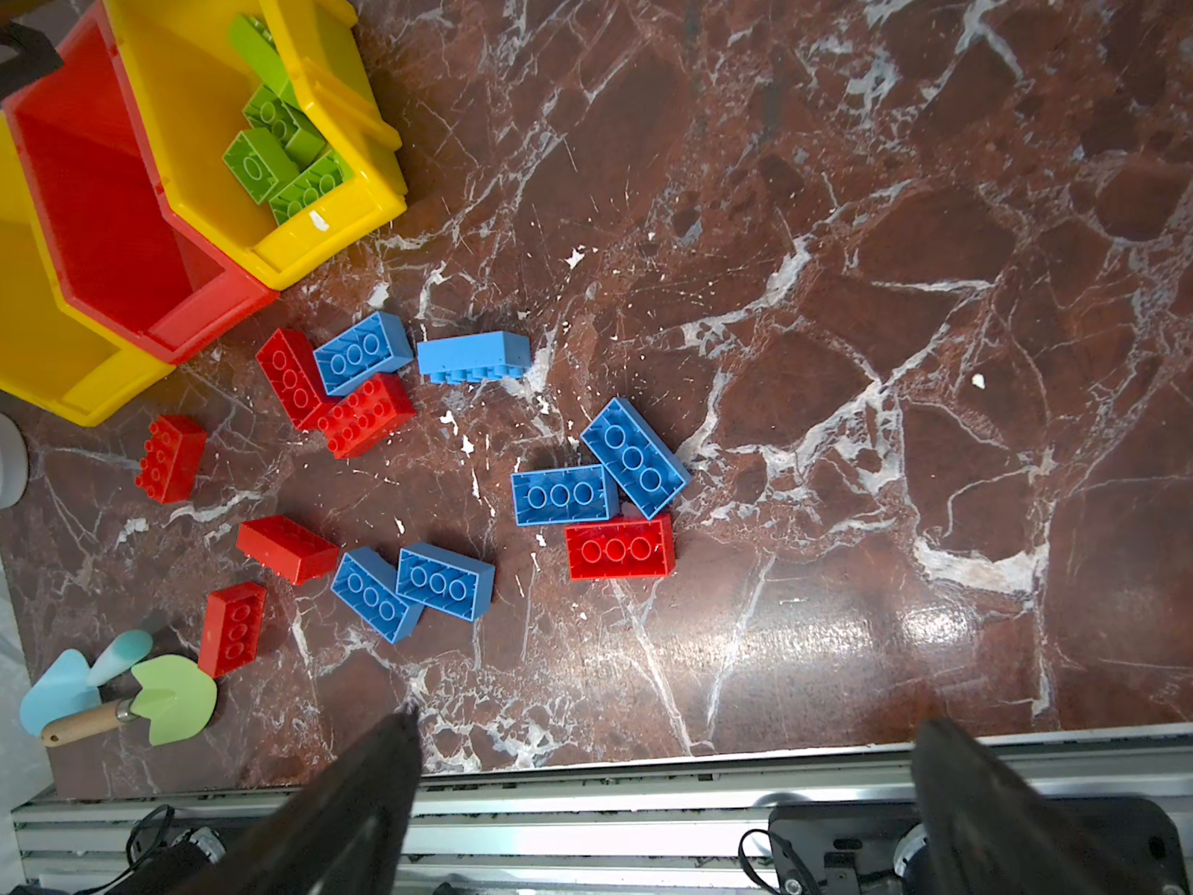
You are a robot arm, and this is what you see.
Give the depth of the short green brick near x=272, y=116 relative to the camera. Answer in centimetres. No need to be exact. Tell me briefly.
About 35 centimeters.

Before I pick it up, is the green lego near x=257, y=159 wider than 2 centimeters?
Yes

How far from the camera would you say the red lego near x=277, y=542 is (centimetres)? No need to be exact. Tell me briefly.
I'd say 38 centimeters.

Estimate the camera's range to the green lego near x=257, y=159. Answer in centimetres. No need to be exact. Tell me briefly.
34 centimeters.

